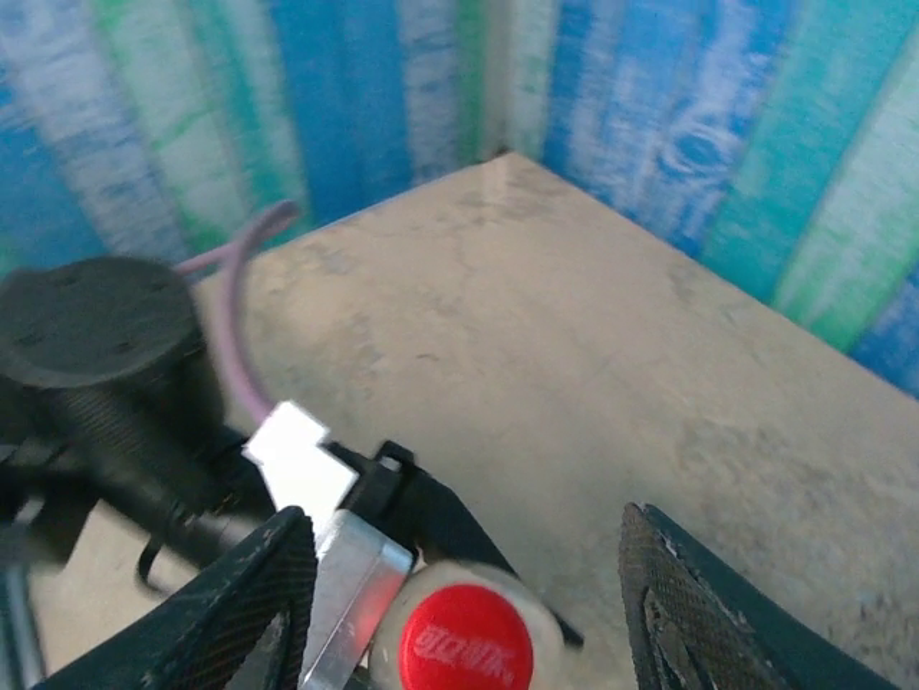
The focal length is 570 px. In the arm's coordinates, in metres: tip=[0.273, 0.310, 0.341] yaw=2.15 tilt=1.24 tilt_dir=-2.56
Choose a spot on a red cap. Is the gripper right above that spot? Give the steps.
Red cap: pixel (467, 650)
Going straight down, the gripper lands at: (469, 607)
Gap right in the picture ≈ 0.000 m
Gap up in the picture ≈ -0.008 m
Picture right, in the arm's axes = (cos(yaw), sin(yaw)) = (cos(2.15), sin(2.15)) = (-0.547, 0.837)
Picture up, in the arm's axes = (-sin(yaw), cos(yaw)) = (-0.837, -0.547)
Move = gap right × picture right + gap up × picture up = 0.000 × (-0.547, 0.837) + (-0.008) × (-0.837, -0.547) = (0.007, 0.004) m
Goal = tip + move = (0.273, 0.310) + (0.007, 0.004) = (0.280, 0.314) m
Distance to move = √(0.007² + 0.004²) = 0.008 m
Lined up (within 0.02 m)? 0.008 < 0.02, so yes
